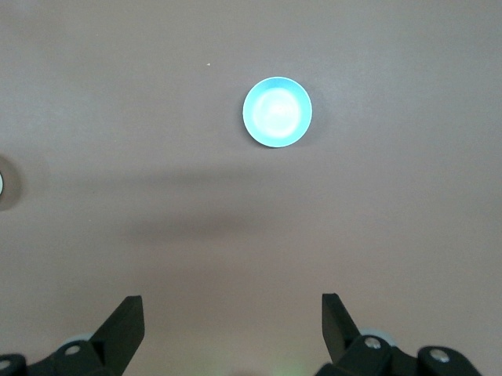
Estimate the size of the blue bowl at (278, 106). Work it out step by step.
True size: about 12.4 cm
Edges: (277, 77), (277, 146)
Size in pixels = 146 - 77 = 69 px
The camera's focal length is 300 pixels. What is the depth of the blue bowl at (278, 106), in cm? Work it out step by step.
Depth = focal length * true size / size in pixels = 300 * 12.4 / 69 = 53.9 cm
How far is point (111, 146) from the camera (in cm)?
59.6
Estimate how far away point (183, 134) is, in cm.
58.6
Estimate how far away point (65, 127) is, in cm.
59.4
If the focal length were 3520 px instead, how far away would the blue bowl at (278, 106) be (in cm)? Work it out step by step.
Depth = focal length * true size / size in pixels = 3520 * 12.4 / 69 = 632.6 cm
